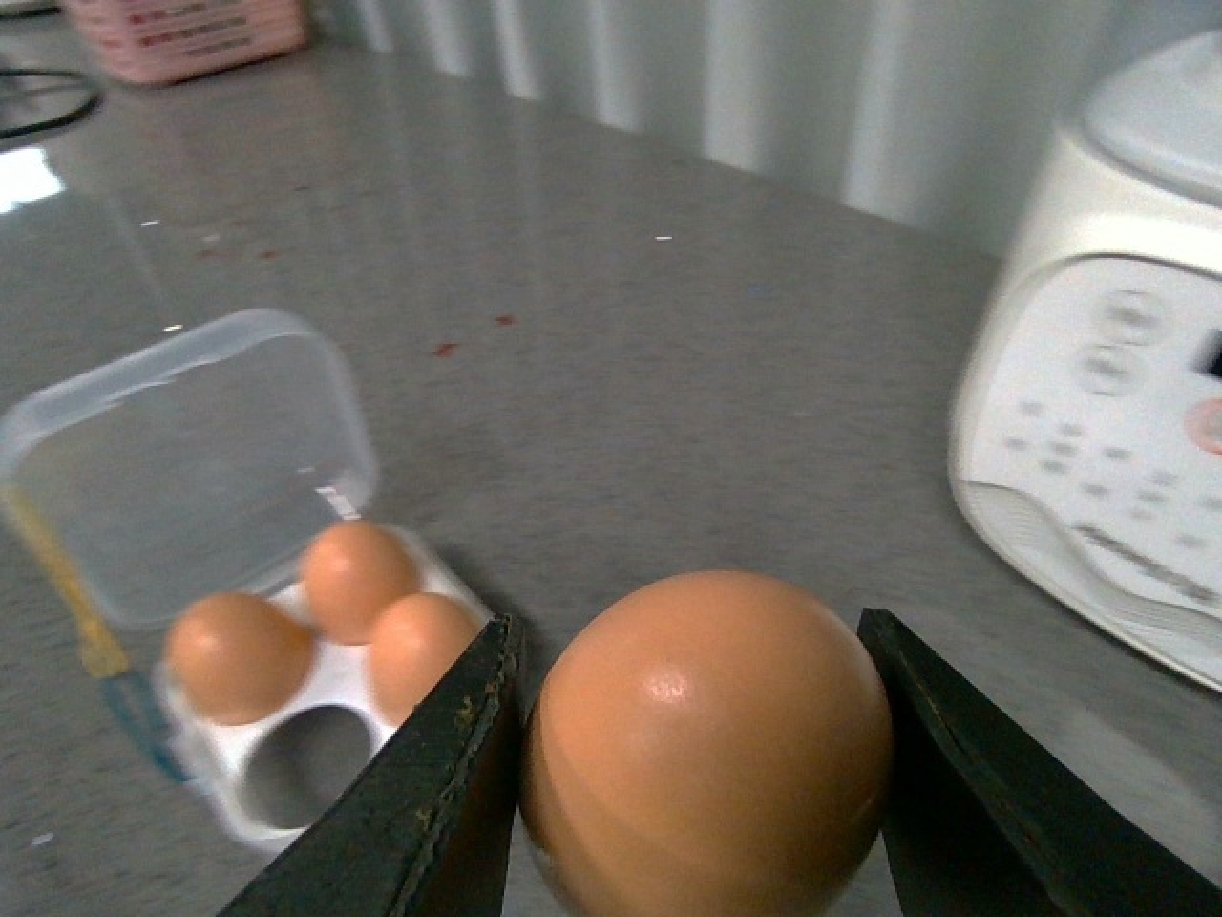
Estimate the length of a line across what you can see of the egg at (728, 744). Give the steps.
Actual size: about 3.9 cm
Endpoints: (526, 744), (892, 744)
Size in the image = 892 - 526 = 366 px
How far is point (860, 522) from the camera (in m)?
0.345
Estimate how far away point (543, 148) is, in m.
0.729
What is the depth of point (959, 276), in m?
0.502
